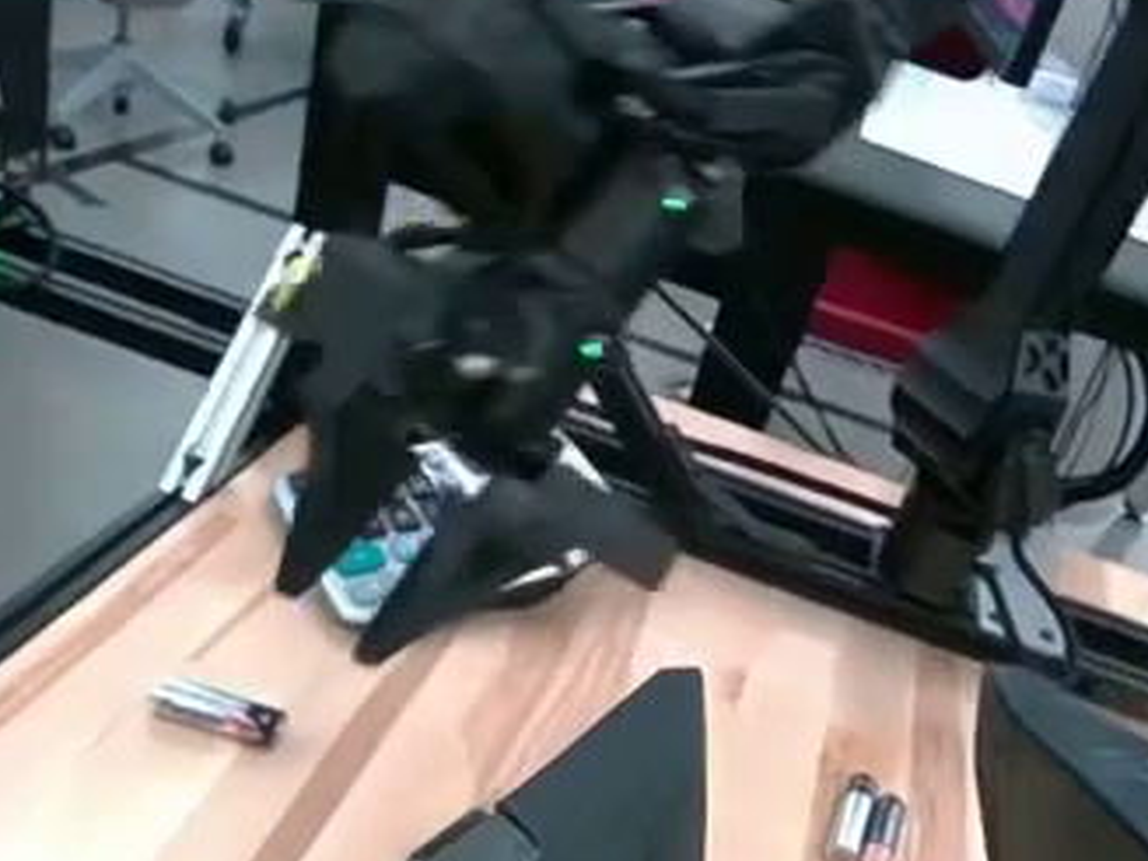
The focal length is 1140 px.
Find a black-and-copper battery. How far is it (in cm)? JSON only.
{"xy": [197, 708], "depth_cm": 43.5}
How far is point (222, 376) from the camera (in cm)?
56.6
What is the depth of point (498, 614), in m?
0.547
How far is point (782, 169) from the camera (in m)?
0.400
